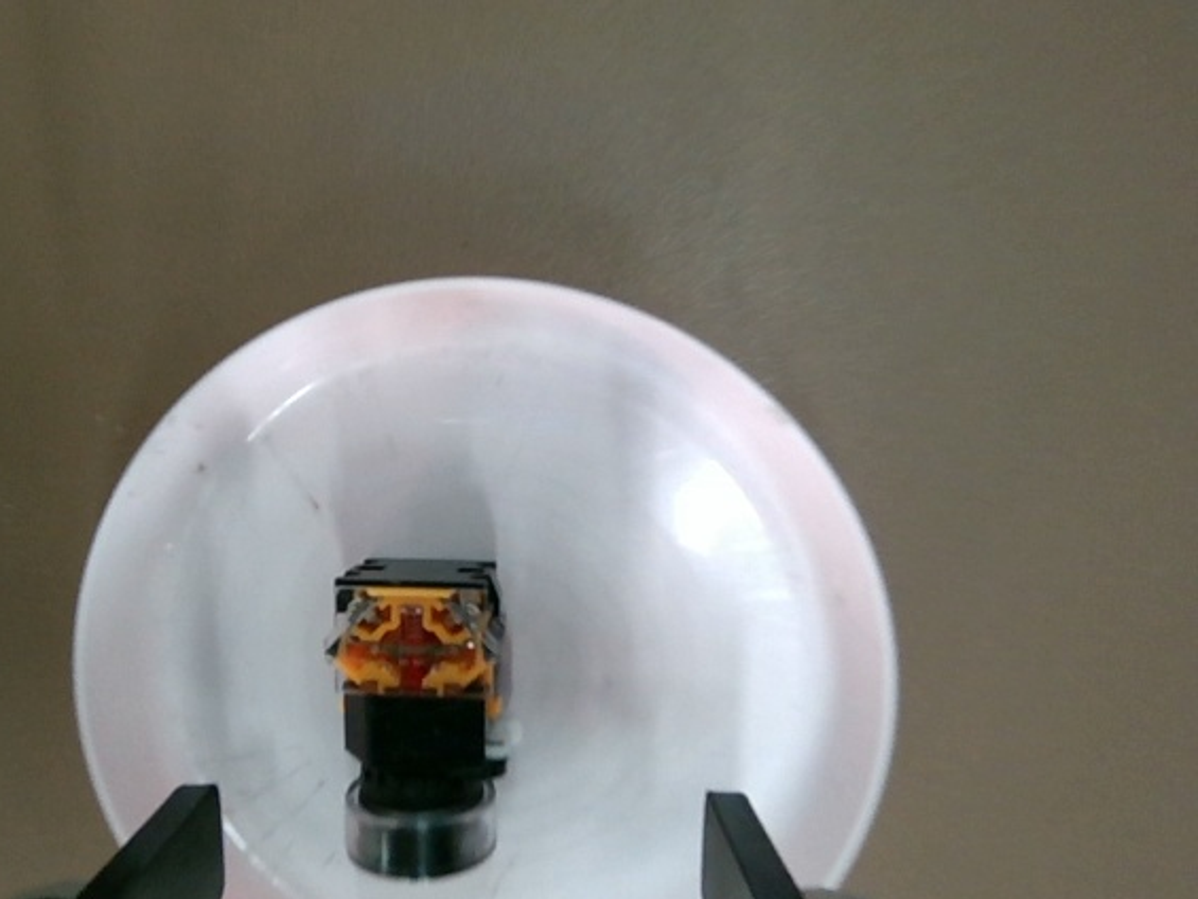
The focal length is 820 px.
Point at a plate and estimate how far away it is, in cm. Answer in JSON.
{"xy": [541, 429], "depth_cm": 18.9}
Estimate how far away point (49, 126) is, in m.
0.189
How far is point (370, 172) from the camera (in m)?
0.187
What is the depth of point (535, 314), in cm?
17.8
